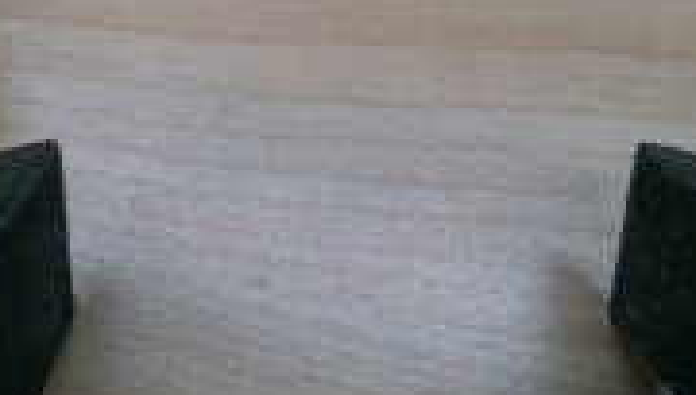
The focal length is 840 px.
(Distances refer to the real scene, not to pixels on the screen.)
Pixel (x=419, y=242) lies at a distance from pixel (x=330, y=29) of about 1.4 inches.
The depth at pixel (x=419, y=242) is 4.4 inches.
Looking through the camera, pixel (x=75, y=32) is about 4.8 inches away.
